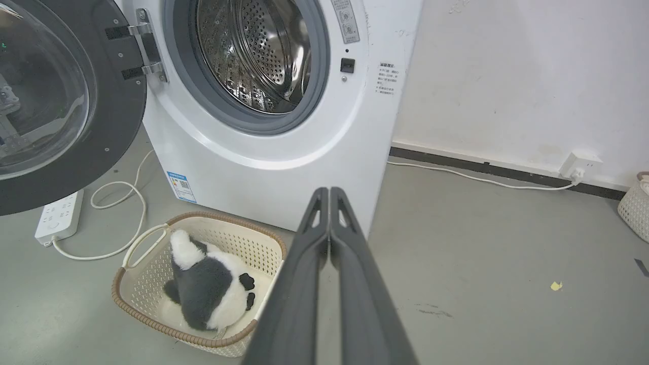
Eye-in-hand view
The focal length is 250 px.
camera to the white power strip located at (60, 215) distance pls
(Unit: centimetres) Just the number. 71.8
Roughly how far is pixel (206, 161) from the white power strip located at (60, 215) in the actual scene (centimetres)? Just the number. 53.1
Distance of pixel (51, 157) relative to pixel (471, 144) (centimetres)? Just the number. 117.6
What is the depth separation between pixel (146, 340) and pixel (157, 194), the farther of the two (centimetres)? Just the number. 34.0
What is the distance between the camera and pixel (471, 144) (centimetres)? Just the number. 95.2
